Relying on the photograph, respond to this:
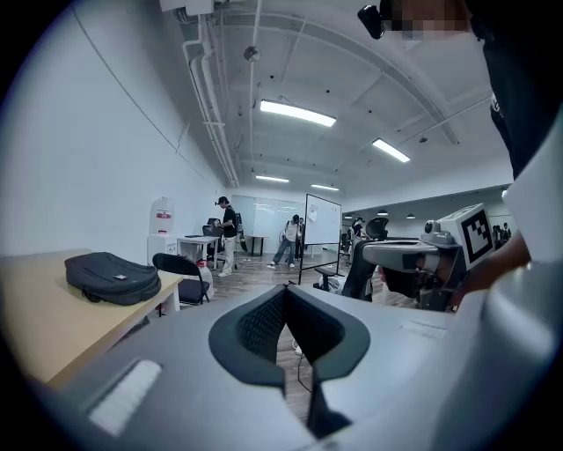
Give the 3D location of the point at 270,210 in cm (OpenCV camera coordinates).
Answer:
(-46.6, -44.7, 486.7)

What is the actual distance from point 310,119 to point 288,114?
0.323 m

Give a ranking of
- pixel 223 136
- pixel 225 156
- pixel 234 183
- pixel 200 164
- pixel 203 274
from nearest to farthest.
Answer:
pixel 203 274
pixel 223 136
pixel 200 164
pixel 225 156
pixel 234 183

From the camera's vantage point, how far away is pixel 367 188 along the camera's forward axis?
4228mm

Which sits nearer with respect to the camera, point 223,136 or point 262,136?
point 223,136

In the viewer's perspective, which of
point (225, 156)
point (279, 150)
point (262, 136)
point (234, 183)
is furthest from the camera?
point (234, 183)

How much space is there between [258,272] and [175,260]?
2144 millimetres

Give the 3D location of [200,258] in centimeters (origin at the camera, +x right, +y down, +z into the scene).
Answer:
(-197.0, 86.4, 281.1)

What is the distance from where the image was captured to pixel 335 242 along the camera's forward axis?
2608 millimetres

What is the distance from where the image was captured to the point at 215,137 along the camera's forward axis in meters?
2.046

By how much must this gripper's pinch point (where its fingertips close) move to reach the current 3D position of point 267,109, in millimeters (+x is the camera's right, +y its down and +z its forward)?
(-225, -1647, 1441)

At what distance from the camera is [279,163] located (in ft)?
14.324

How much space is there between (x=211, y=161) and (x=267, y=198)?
2.364 meters

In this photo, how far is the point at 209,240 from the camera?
2192 millimetres

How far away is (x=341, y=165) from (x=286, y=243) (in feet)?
10.778

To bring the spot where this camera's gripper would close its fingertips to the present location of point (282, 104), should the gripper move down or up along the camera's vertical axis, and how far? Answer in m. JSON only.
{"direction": "up", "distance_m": 1.642}

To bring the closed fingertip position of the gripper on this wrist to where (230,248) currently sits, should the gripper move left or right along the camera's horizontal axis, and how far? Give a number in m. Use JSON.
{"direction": "left", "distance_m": 1.042}

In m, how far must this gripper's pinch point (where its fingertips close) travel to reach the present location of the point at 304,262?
4.106

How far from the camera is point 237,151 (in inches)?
137.16

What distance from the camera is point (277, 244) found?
4.946m

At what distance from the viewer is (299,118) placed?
2.495 m

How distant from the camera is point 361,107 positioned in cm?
181.7

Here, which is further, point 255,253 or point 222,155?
point 255,253

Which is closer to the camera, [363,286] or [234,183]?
[363,286]

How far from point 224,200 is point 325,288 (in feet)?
7.525

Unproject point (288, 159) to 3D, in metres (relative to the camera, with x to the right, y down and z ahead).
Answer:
(0.171, -2.171, 4.390)

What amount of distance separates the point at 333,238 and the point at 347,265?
1.827 metres
